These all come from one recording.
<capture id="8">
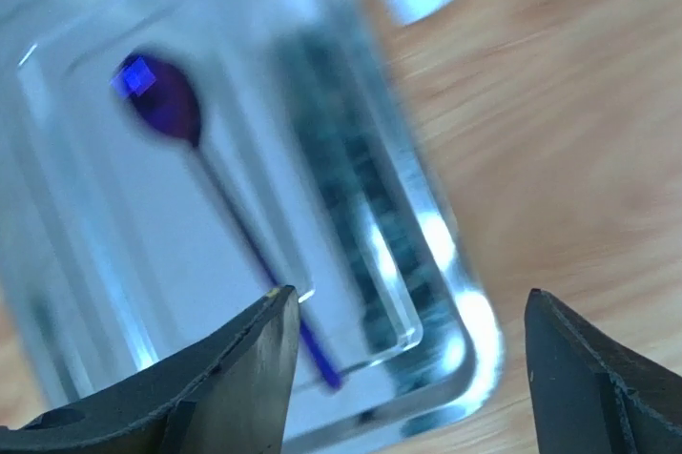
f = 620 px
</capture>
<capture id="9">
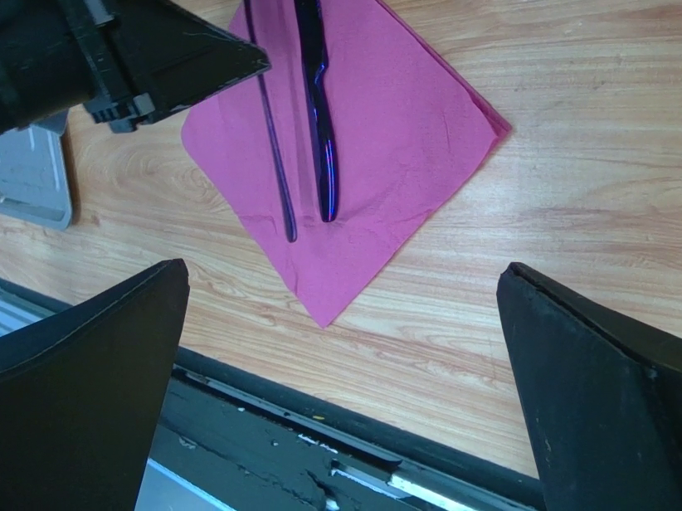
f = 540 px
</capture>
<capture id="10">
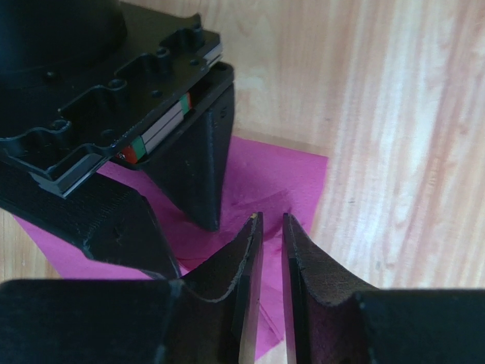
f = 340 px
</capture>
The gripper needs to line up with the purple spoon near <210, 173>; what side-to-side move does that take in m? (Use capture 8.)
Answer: 0.114 meters left.
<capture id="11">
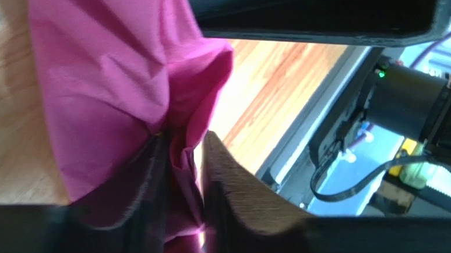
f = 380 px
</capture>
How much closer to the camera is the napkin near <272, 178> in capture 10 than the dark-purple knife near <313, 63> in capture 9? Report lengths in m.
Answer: 0.165 meters.
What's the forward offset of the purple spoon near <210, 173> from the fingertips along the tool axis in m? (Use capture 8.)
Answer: 0.161 meters.
